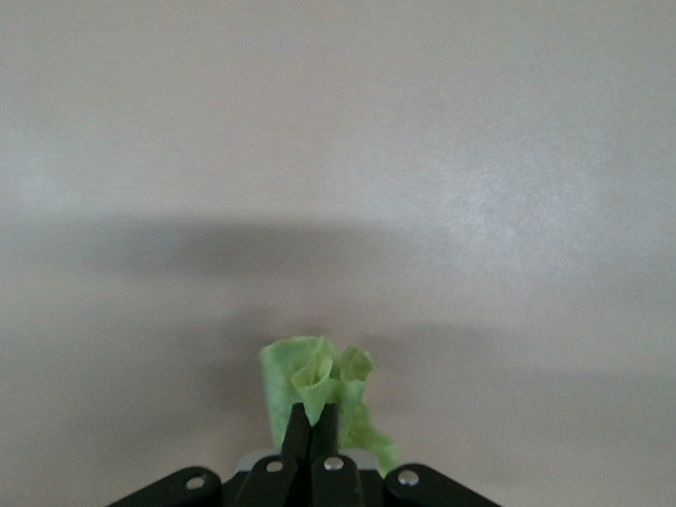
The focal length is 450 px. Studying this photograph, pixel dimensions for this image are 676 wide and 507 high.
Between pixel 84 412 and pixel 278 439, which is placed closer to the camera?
pixel 278 439

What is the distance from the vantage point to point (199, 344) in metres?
0.25

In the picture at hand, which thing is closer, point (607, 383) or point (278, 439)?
point (278, 439)

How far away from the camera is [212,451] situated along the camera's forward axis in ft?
0.84

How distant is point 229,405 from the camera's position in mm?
255

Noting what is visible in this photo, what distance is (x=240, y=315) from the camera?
0.825ft

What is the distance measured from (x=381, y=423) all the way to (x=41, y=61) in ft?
0.90

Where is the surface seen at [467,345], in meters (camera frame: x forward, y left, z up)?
(0.242, -0.070, -0.050)

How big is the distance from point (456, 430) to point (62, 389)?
0.744 ft

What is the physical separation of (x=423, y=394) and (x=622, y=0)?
228 millimetres

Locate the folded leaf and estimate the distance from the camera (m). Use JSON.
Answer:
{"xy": [317, 382], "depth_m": 0.160}

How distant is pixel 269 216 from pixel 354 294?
6.3cm

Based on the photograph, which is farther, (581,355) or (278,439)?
(581,355)

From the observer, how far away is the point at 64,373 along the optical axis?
261mm

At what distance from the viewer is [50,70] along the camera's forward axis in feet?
0.82

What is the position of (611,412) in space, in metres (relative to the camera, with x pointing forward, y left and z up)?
(0.239, -0.148, -0.087)

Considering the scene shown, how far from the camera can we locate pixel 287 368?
0.557 ft

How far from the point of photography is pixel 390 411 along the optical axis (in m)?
0.25
